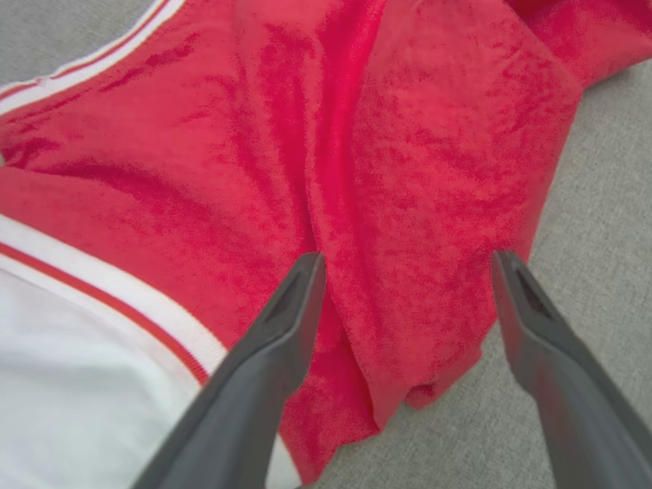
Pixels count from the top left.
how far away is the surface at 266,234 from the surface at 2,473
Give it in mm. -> Close to 118 mm.
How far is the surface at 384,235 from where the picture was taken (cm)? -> The surface at 384,235 sits about 16 cm away.
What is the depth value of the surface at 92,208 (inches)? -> Somewhere near 7 in.
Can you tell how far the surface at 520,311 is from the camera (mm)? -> 84 mm, roughly.
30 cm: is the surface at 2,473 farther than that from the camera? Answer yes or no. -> No
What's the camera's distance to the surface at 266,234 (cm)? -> Its depth is about 17 cm.
